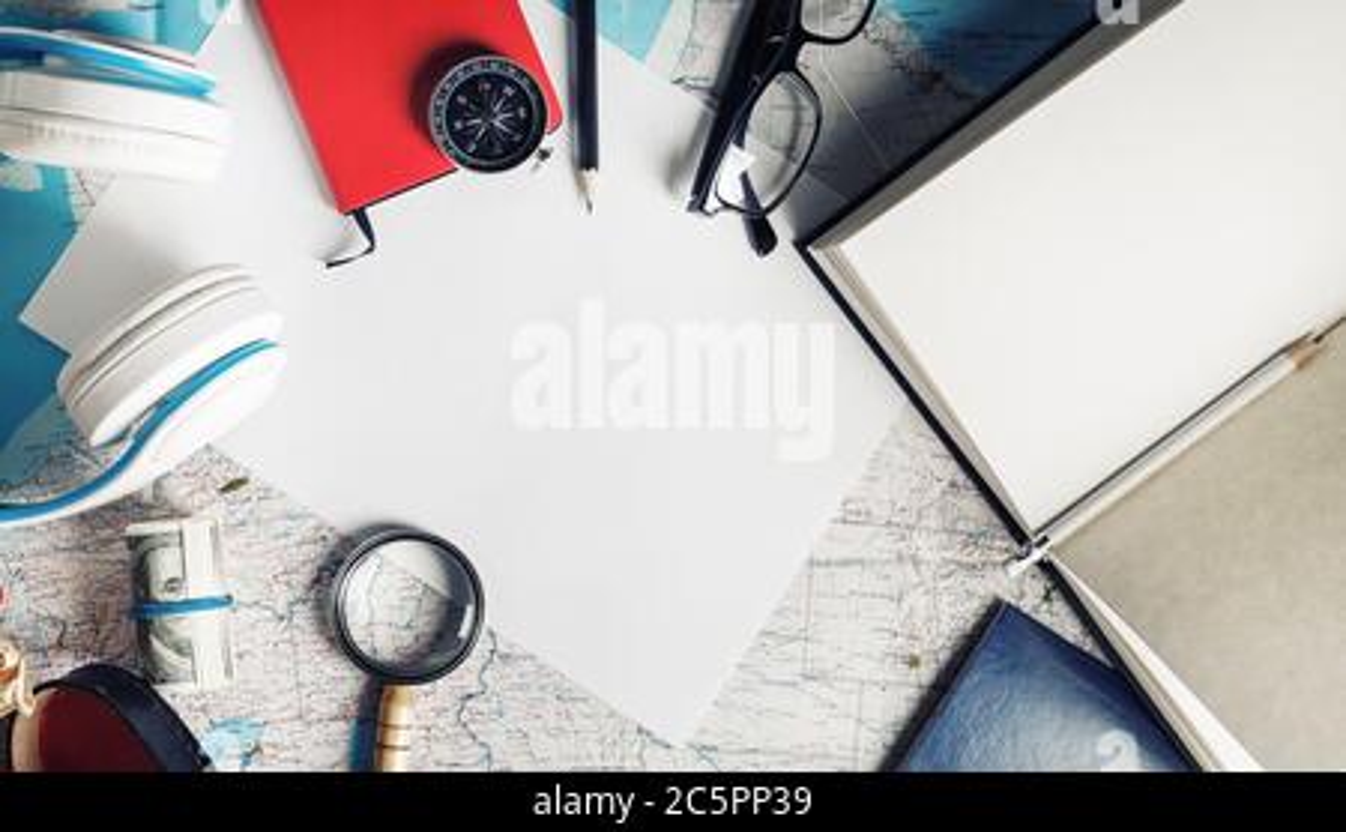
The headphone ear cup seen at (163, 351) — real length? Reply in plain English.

Around 82 millimeters long.

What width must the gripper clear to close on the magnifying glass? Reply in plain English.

Probably around 61 millimeters.

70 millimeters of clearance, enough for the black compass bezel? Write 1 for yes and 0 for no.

1

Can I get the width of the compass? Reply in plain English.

46 millimeters wide.

